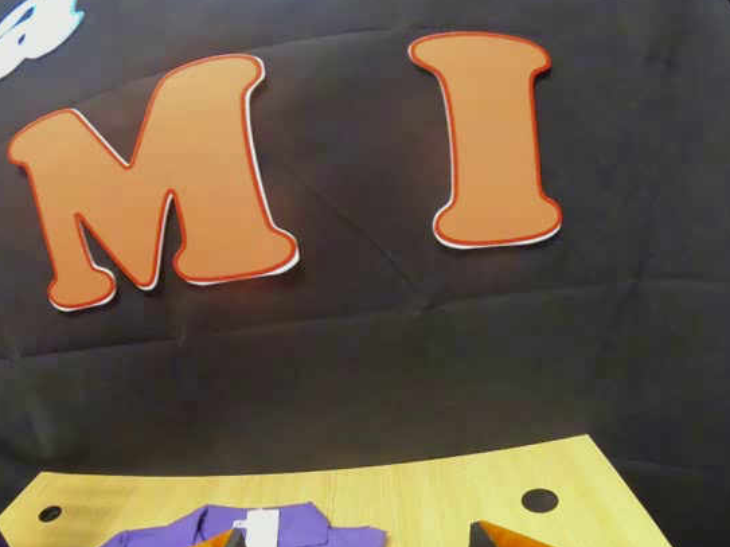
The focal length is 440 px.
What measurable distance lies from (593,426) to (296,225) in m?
0.605

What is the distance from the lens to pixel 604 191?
48.4 cm

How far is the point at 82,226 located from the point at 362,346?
40.8cm

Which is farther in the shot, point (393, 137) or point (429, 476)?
point (429, 476)

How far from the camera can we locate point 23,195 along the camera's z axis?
0.446 metres

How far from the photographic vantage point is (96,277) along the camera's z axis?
490mm

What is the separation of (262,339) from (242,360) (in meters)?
0.050

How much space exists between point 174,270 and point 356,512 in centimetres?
45.9

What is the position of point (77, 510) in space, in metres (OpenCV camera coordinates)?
(-0.532, 0.460, 0.544)

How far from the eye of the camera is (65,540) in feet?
1.487

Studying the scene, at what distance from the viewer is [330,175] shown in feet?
1.541

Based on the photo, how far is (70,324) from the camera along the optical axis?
0.518 m

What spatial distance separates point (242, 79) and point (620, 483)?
0.802m

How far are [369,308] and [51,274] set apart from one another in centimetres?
44.3

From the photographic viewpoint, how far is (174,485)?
0.630 m

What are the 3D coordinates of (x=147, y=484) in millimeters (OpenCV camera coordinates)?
(-406, 425, 633)

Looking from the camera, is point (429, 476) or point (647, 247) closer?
point (647, 247)

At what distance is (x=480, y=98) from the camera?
44.4 centimetres

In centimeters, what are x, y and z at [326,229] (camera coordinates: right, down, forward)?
(-4.3, -5.8, 49.2)

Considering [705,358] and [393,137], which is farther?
[705,358]

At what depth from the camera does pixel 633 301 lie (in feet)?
1.766
